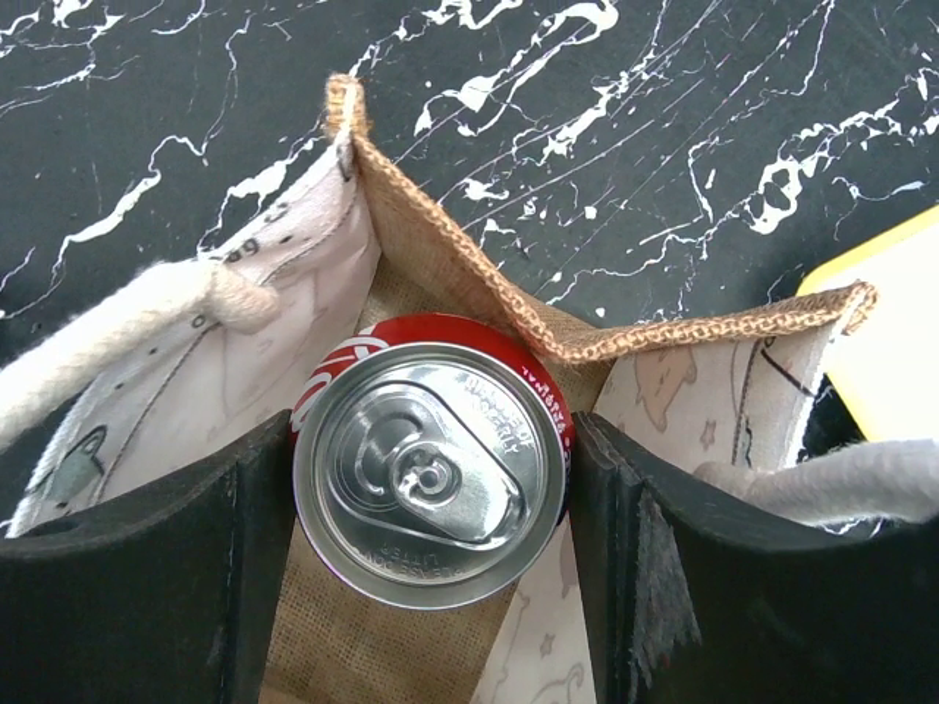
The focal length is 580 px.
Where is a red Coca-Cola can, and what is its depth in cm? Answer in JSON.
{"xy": [432, 426], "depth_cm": 11.3}
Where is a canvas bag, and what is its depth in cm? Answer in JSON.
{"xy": [178, 358], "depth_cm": 12.4}
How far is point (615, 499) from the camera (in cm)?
10.0
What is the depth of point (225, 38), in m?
0.268
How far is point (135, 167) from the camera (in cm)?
26.0
